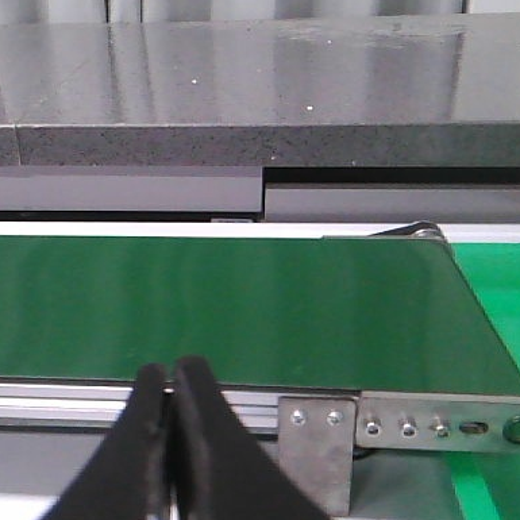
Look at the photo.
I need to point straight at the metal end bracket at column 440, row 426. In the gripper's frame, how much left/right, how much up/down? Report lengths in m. right: 0.113m, down: 0.104m
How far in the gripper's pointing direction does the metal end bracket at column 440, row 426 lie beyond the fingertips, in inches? 5.3in
